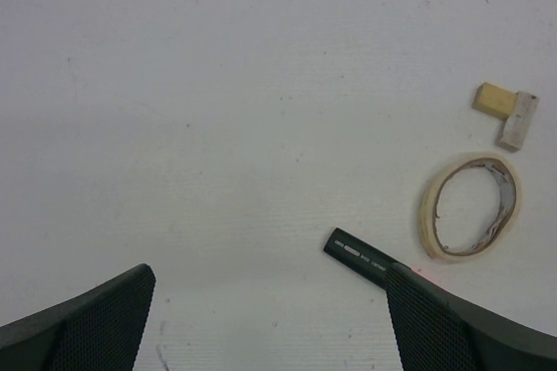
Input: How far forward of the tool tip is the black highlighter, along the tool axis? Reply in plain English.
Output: About 11.6 centimetres, forward only.
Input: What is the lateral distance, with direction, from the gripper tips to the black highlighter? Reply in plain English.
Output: Just about 7.4 centimetres right.
